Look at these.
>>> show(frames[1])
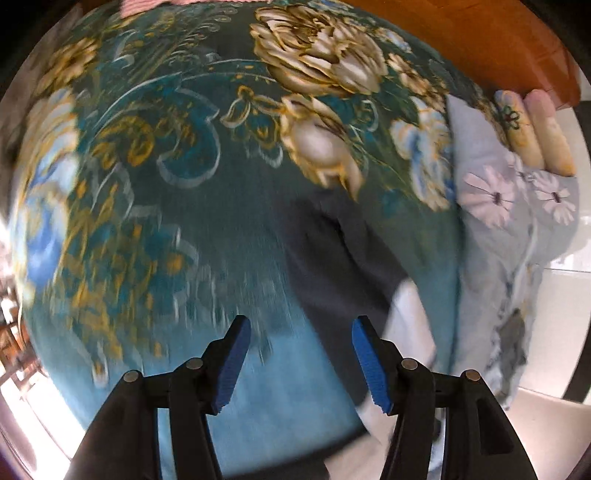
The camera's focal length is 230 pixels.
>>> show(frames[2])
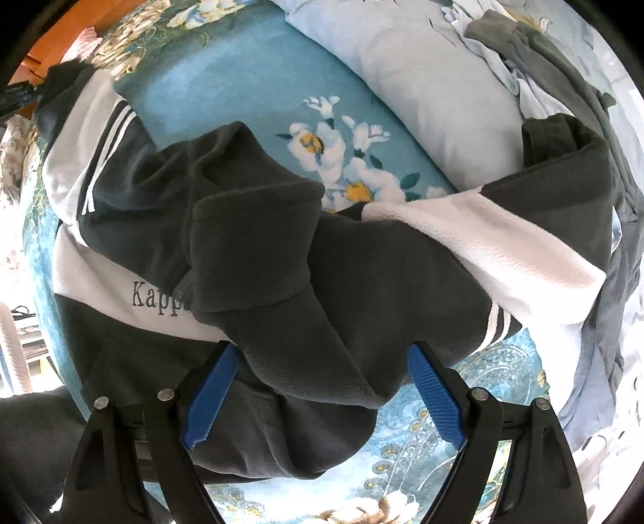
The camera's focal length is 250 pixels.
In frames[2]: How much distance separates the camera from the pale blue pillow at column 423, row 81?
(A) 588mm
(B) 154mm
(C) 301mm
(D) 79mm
B
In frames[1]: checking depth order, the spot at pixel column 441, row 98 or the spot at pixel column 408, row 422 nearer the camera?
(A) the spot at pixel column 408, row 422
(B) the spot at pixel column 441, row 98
A
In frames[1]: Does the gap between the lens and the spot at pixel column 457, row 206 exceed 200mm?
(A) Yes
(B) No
A
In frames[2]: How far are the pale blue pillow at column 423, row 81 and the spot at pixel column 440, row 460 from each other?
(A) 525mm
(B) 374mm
B
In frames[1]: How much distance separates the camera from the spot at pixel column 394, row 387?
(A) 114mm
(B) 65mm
B
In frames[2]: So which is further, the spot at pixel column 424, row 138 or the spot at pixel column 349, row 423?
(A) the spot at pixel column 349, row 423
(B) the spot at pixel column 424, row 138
B
